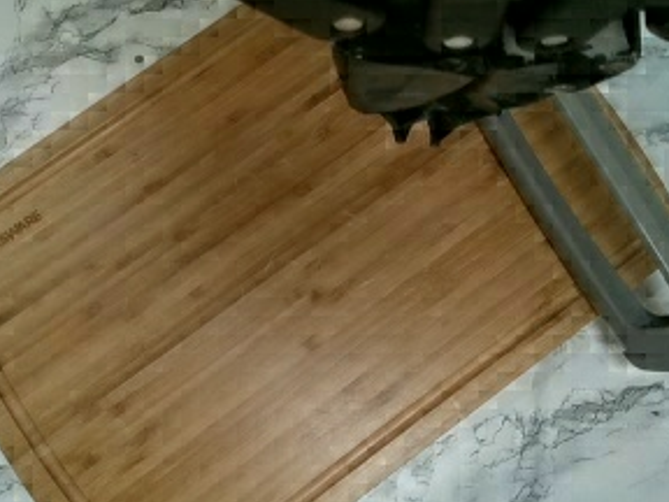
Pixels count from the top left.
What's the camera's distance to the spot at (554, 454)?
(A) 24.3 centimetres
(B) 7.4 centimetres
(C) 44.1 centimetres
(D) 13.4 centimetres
C
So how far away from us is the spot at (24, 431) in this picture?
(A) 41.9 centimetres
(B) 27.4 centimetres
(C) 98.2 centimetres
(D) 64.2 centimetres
A
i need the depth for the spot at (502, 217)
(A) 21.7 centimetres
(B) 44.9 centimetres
B
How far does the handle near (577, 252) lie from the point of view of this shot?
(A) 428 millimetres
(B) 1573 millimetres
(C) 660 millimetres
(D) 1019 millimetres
A
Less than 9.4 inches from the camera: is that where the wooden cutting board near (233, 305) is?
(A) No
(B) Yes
A
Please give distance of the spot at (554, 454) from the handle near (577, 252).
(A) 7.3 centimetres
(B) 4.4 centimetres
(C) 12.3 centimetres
C
